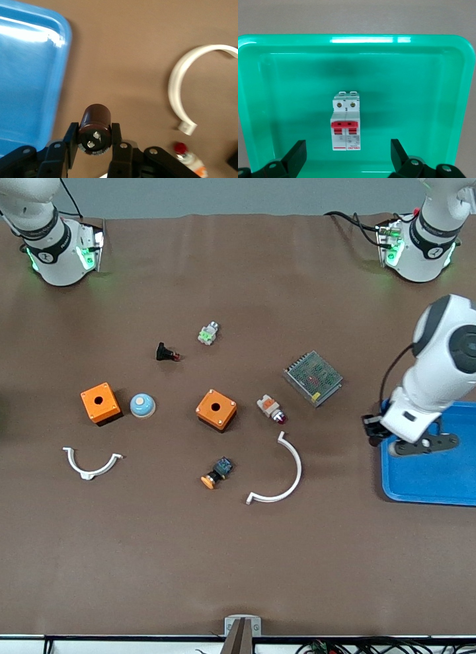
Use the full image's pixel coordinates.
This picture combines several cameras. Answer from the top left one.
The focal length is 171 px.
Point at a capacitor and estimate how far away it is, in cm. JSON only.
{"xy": [94, 126], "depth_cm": 14.1}
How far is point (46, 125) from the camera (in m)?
0.284
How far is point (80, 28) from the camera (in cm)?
29.7
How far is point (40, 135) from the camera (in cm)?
29.0
